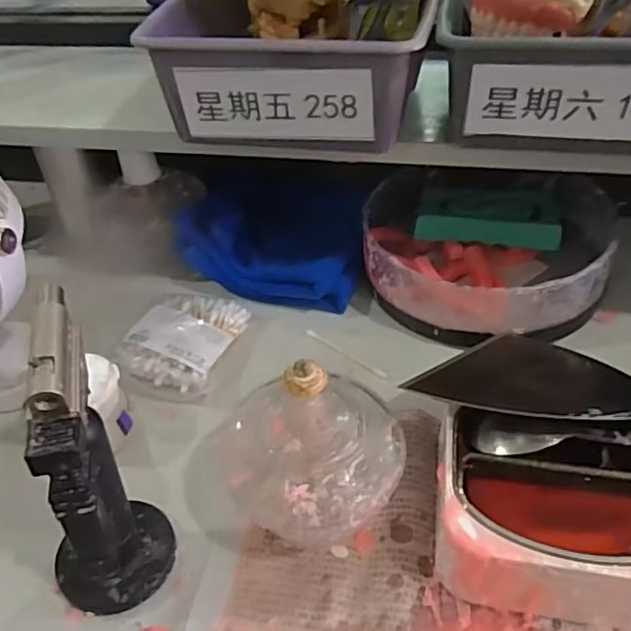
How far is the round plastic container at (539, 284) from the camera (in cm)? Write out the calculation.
Edges: (362, 251), (616, 251)
Actual span ~ 19.5 cm
Span in pixels = 616 - 362 = 254 px
Focal length ~ 600 px
Distance = focal length * actual span / span in pixels = 600 * 19.5 / 254 = 46.1 cm
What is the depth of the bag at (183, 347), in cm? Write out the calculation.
Edges: (217, 296), (154, 396)
Actual span ~ 8.2 cm
Span in pixels = sqrt((217 - 154)**2 + (396 - 296)**2) = 118 px
Distance = focal length * actual span / span in pixels = 600 * 8.2 / 118 = 41.7 cm
